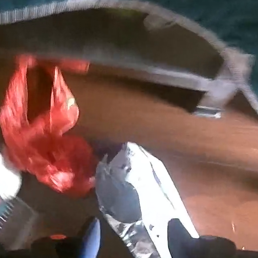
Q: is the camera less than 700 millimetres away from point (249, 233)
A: yes
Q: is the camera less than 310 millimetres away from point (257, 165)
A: no
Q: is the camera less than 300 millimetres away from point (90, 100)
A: no
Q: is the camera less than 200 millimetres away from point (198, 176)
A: no
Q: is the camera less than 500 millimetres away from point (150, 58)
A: yes
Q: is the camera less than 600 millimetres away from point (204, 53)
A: yes
